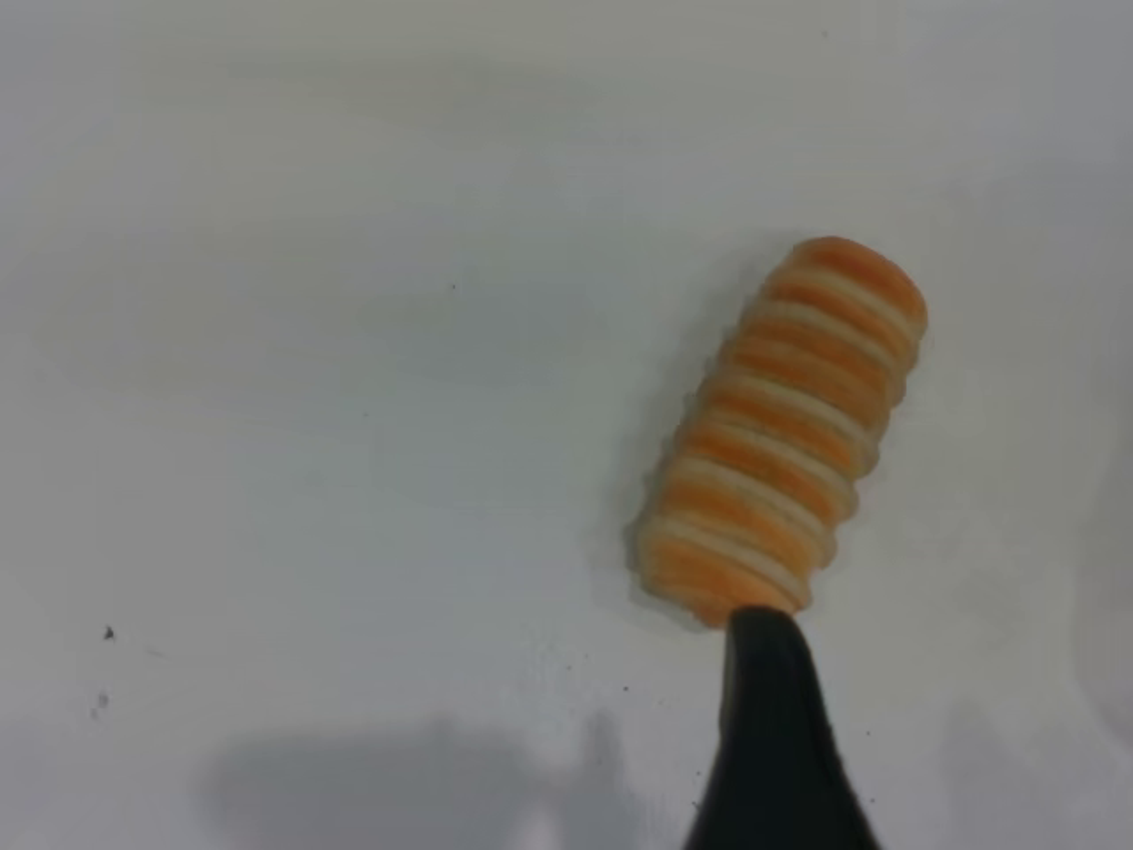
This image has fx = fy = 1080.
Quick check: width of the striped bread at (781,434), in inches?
about 2.1 in
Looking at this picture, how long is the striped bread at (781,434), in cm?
about 11.8 cm
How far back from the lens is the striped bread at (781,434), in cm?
about 31.0 cm
